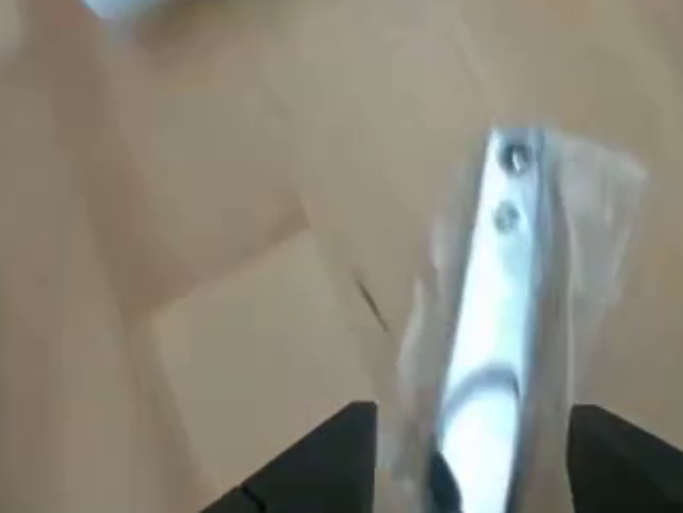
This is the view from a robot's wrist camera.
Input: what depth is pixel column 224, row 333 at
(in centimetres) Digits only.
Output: 14.3
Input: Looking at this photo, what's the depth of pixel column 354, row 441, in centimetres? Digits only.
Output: 8.7
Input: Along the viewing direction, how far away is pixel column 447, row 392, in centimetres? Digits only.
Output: 11.7
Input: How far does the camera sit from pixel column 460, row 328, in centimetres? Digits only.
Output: 12.0
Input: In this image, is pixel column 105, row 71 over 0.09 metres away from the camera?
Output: yep
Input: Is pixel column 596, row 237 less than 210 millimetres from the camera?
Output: yep
